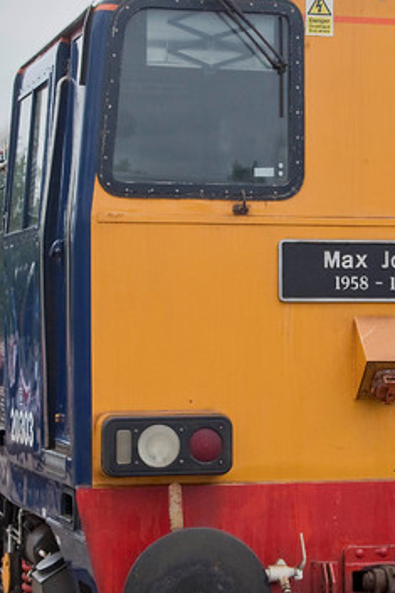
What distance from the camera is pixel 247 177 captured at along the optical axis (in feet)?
18.5

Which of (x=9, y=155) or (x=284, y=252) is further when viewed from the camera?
(x=9, y=155)

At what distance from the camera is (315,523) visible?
5.49m

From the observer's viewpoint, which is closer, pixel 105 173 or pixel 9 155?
pixel 105 173

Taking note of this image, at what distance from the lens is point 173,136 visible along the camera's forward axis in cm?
558

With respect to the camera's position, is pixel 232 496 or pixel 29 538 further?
pixel 29 538

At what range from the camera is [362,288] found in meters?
5.62

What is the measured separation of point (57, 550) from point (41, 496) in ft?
1.58

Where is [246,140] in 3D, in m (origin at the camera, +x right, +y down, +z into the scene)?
(0.18, -0.59, 5.65)

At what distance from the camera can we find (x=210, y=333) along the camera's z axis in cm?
549

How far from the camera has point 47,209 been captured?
600 centimetres

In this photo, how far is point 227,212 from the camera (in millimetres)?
5537

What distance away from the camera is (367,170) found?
225 inches

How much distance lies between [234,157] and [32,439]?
1.57 metres

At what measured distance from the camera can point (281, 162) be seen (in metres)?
5.65

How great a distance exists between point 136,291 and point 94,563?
99 centimetres

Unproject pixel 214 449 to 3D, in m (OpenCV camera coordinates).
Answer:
(0.06, 0.55, 5.36)

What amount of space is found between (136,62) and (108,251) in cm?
73

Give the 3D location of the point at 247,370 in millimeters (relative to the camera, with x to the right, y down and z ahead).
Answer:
(187, 274, 5512)

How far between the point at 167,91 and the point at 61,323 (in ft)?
3.21

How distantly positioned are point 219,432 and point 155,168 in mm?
1002
